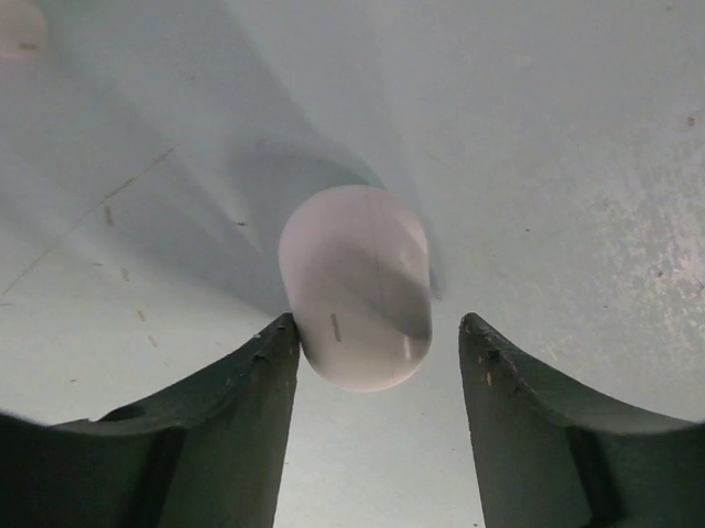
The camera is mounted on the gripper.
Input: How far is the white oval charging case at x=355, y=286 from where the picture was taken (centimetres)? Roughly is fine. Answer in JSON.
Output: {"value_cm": 13}
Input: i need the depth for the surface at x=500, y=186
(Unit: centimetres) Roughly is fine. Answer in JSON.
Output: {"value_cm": 13}
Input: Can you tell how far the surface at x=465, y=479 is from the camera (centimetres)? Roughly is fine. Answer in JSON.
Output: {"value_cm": 21}
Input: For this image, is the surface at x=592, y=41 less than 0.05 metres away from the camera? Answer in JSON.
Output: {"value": false}
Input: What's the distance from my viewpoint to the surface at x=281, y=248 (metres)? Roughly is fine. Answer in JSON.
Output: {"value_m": 0.14}
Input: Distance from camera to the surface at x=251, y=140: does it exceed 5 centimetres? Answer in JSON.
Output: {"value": true}
